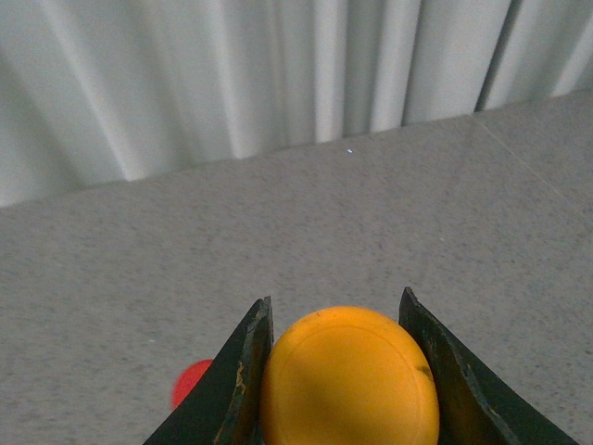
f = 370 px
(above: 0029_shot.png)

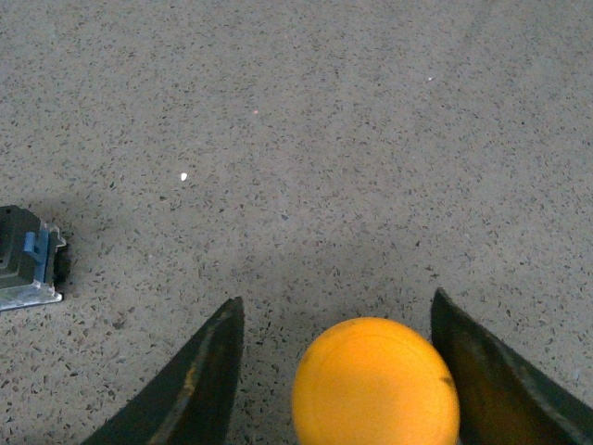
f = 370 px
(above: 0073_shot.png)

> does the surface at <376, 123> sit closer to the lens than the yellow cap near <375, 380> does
No
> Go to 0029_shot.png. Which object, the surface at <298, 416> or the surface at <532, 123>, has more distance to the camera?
surface at <532, 123>
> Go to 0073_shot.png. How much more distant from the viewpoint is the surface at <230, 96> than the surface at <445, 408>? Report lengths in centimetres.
15.3
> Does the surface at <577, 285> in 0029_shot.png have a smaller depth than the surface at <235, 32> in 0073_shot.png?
No
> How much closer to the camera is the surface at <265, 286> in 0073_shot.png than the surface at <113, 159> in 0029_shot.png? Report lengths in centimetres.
27.7
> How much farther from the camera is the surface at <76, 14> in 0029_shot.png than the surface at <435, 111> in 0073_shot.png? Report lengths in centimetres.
9.6
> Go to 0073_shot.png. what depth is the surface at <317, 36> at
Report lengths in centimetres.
26.7
